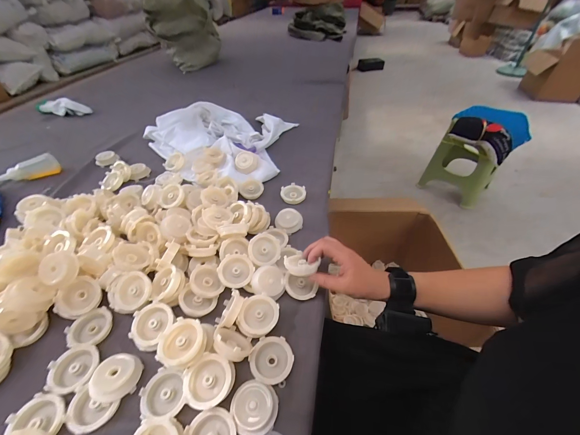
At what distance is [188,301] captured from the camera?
38.0cm

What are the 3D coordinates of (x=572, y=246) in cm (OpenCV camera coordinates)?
(29.4, 3.1, 25.9)

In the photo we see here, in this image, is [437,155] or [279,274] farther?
[437,155]

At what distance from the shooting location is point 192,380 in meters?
0.299

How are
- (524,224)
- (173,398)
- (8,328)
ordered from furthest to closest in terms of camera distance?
1. (524,224)
2. (8,328)
3. (173,398)

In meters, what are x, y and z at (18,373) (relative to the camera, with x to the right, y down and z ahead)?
(-0.358, 0.206, 0.327)

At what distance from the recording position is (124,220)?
0.445 meters

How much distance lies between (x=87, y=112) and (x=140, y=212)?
30.71 inches

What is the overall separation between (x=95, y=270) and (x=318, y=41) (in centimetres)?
202.6

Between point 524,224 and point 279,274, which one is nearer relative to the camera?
point 279,274

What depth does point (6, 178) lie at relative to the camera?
606 millimetres

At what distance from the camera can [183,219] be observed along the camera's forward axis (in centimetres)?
45.4

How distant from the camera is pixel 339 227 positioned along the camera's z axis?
3.416 feet

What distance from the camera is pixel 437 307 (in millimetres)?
348

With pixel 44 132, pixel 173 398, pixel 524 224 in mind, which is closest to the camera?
pixel 173 398

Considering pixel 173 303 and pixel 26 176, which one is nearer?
pixel 173 303

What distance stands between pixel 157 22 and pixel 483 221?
2051mm

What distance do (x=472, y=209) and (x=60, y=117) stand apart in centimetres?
203.8

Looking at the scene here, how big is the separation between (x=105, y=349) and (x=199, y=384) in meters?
0.155

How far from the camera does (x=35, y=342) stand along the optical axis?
35.0 centimetres

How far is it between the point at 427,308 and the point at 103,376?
431 mm

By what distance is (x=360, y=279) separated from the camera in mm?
336

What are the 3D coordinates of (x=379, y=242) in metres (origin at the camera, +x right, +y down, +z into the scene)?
(0.393, 0.110, 1.095)
